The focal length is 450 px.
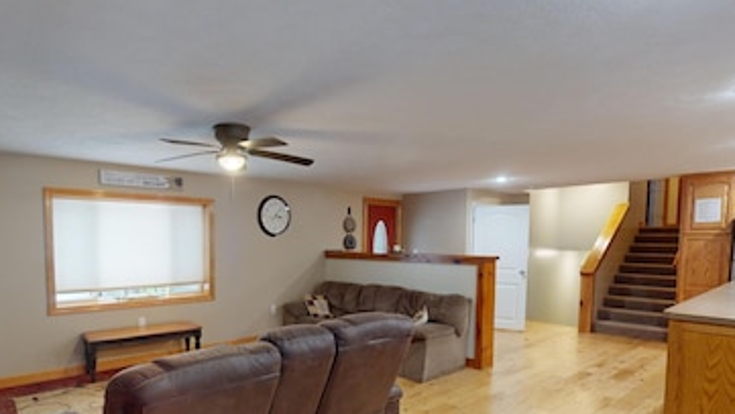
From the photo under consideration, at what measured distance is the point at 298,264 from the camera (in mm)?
6367

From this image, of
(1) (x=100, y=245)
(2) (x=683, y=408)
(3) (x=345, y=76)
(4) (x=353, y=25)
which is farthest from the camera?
(1) (x=100, y=245)

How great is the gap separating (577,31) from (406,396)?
3.09 m

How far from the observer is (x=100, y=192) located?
429cm

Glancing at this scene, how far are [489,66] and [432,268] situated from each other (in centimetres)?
347

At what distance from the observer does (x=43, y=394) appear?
337 centimetres

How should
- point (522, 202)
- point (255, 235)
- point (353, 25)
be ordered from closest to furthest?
point (353, 25), point (255, 235), point (522, 202)

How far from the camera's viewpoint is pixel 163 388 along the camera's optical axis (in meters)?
1.39

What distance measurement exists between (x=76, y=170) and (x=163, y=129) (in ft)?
5.69

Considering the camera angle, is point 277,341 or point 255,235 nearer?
point 277,341

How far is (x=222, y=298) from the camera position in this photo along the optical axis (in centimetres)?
535

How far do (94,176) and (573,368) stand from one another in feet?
18.0

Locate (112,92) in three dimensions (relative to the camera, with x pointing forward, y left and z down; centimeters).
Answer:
(234, 142, -63)

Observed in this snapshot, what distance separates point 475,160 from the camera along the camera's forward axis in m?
4.98

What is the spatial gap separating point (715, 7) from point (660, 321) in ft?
19.9

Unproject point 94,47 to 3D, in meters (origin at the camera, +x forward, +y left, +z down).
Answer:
(1.81, 1.18, -0.68)

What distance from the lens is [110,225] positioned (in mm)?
4421

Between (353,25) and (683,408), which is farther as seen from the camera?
(683,408)

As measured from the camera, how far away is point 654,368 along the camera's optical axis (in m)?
5.38

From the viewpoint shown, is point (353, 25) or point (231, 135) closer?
point (353, 25)

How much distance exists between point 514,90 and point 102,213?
13.1 feet

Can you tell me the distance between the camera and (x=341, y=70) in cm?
230

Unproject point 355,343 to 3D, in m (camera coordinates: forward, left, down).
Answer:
(2.19, 0.08, 0.68)
